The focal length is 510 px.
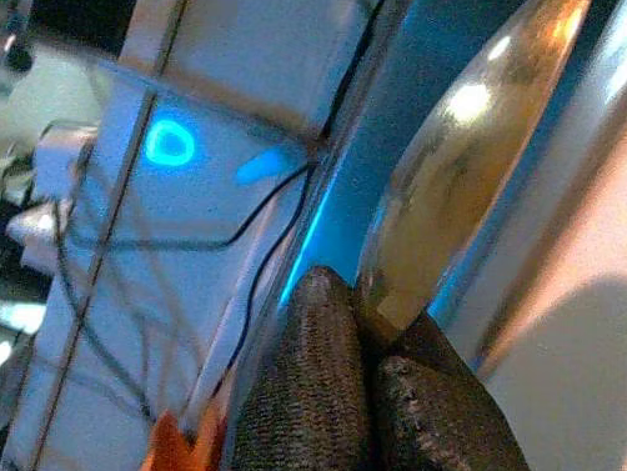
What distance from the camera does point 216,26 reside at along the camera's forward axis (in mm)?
505

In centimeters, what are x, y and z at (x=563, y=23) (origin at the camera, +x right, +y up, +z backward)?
(3.4, 2.9, -6.9)

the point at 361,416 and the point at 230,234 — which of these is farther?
the point at 230,234

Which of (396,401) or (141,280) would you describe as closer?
(396,401)

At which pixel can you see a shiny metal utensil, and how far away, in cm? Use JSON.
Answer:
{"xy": [467, 158], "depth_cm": 7.0}

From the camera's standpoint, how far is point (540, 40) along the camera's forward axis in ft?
0.228

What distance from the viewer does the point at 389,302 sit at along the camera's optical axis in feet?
0.257

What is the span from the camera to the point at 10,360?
55.5 cm

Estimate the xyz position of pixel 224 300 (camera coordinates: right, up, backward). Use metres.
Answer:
(-0.106, -0.077, -0.591)

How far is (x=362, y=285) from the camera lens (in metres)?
0.081

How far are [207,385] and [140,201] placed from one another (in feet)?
0.773

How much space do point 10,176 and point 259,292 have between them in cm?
32.6

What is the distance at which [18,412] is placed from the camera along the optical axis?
598mm

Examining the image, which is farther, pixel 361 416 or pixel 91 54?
pixel 91 54

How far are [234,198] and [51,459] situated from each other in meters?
0.422

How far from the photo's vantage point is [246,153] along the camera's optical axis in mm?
536

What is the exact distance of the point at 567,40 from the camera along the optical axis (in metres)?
0.068
